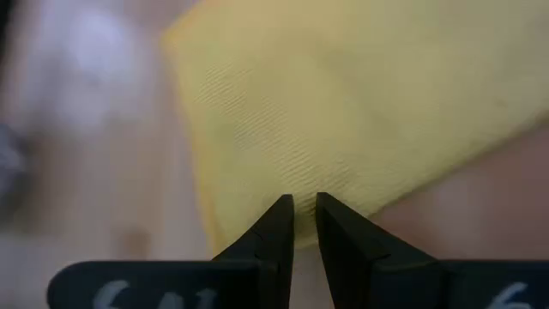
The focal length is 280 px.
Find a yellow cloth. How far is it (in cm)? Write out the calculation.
Pixel: (347, 93)
Edge pixels: (189, 125), (531, 125)
Apparent size = 531 - 189 = 342 px
Physical size ~ 14.5 cm
Distance = focal length * physical size / apparent size = 280 * 14.5 / 342 = 11.9 cm
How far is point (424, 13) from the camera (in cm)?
11.3
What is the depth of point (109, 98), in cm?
18.4
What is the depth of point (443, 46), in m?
0.107
